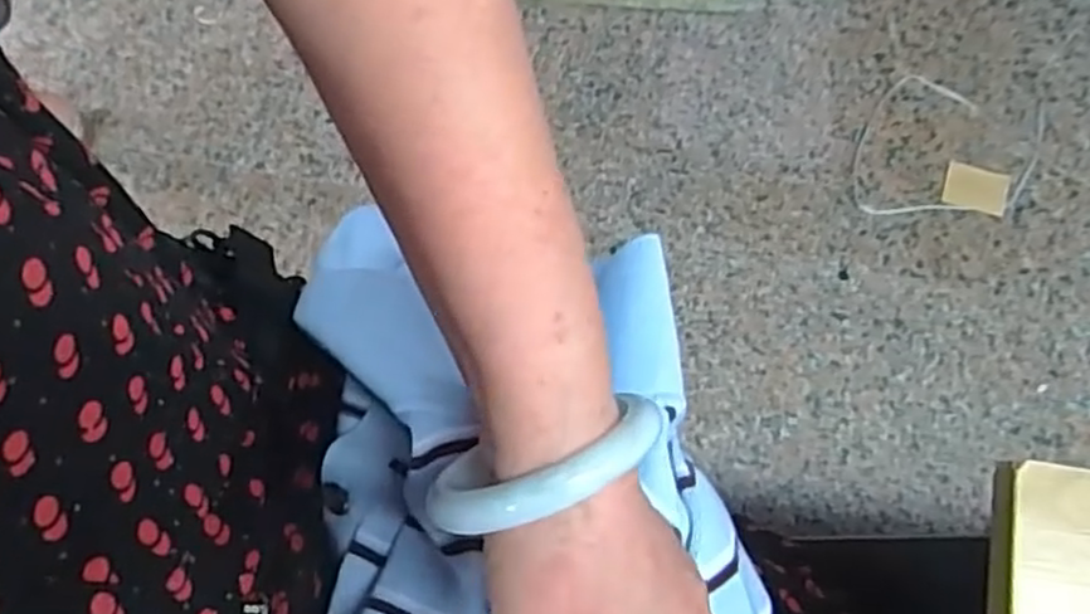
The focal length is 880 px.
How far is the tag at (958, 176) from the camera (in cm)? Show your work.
Endpoints: (855, 146), (1041, 145)
Actual size ≈ 22.7 cm
Size in pixels = sqrt((1041 - 855)^2 + (146 - 145)^2) = 186 px
Distance from the camera = focal length * actual size / size in pixels = 880 * 22.7 / 186 = 107.4 cm
